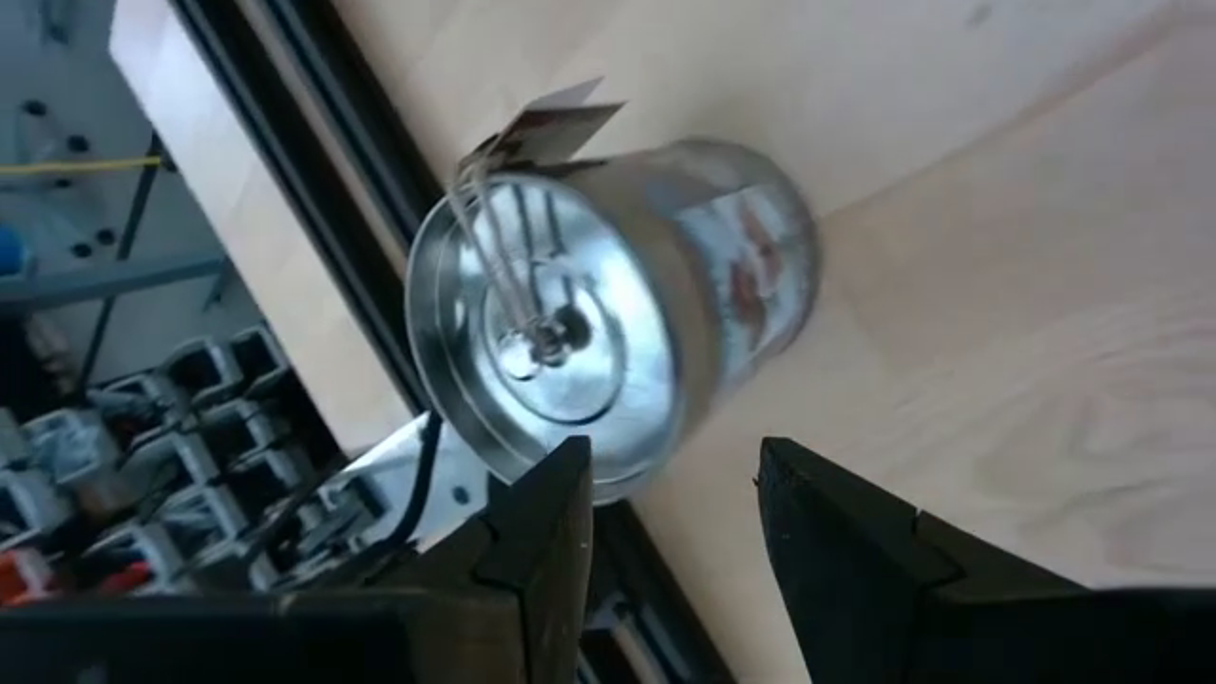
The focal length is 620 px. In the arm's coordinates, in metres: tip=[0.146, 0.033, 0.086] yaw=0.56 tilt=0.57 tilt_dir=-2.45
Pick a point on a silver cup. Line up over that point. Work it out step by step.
Silver cup: at (618, 293)
Spot straight below the gripper: (755, 368)
Error right in the picture ≈ -0.021 m
Error up in the picture ≈ 0.020 m
Picture right, in the arm's axes = (cos(yaw), sin(yaw)) = (cos(0.56), sin(0.56)) = (0.847, 0.531)
Picture up, in the arm's axes = (-sin(yaw), cos(yaw)) = (-0.531, 0.847)
Move = error right · picture right + error up · picture up = -0.021 · (0.847, 0.531) + 0.020 · (-0.531, 0.847) = (-0.028, 0.006) m
New position = tip + move = (0.146, 0.033) + (-0.028, 0.006) = (0.118, 0.039) m
Length of the move = √((-0.028)² + 0.006²) = 0.029 m
Lined up before the move (within 0.02 m)? 0.029 ≥ 0.02, so no
